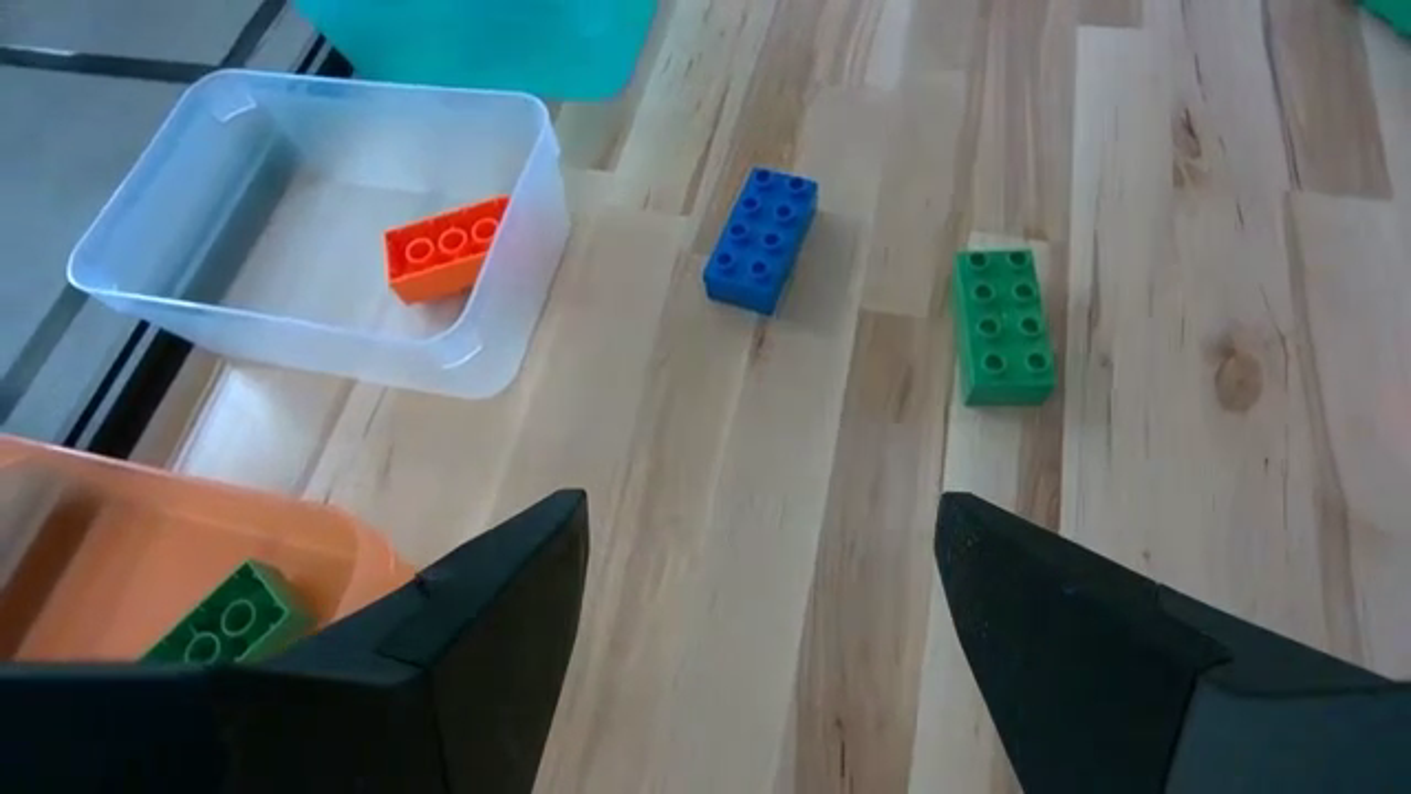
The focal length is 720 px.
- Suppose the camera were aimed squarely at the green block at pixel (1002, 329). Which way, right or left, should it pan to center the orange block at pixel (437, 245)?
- Left.
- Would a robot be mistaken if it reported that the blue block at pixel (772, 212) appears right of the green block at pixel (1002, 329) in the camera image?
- Yes.
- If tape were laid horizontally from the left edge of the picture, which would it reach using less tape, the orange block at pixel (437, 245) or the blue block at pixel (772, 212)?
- The orange block.
